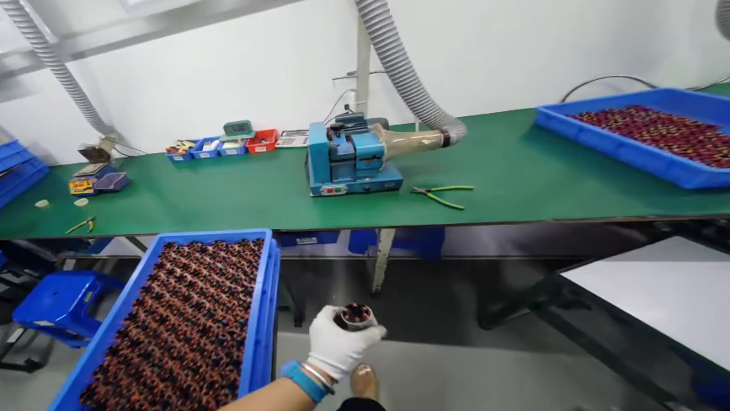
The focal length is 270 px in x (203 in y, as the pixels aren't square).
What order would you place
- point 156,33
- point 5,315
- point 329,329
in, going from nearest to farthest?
point 329,329 < point 156,33 < point 5,315

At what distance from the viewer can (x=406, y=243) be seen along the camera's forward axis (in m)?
1.423

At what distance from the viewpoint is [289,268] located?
149.9 centimetres

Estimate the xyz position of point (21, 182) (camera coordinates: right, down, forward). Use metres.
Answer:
(-1.868, -0.189, 0.907)

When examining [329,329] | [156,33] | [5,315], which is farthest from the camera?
[5,315]

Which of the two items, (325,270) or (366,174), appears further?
(325,270)

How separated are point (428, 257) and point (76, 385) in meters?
1.414

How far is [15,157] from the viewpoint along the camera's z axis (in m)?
0.873

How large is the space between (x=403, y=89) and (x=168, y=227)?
4.201 ft

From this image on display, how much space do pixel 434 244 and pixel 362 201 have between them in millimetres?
617

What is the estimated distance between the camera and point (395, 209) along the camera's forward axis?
1.104 metres

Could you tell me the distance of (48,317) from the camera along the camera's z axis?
71.5 centimetres

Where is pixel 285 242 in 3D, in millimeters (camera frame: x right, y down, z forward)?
(-376, 250, 1302)

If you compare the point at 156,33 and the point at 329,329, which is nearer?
the point at 329,329

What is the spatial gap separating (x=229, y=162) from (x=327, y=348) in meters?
1.115

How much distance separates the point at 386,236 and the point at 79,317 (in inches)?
53.17

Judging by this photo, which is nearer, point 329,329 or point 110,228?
point 329,329

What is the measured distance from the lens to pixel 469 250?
151.7 centimetres

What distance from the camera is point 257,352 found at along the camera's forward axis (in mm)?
477

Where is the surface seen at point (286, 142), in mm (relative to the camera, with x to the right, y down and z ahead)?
(-358, -406, 1248)

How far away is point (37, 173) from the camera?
1.022 m

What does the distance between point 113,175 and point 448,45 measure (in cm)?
228.0

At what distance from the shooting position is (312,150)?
78.1 cm
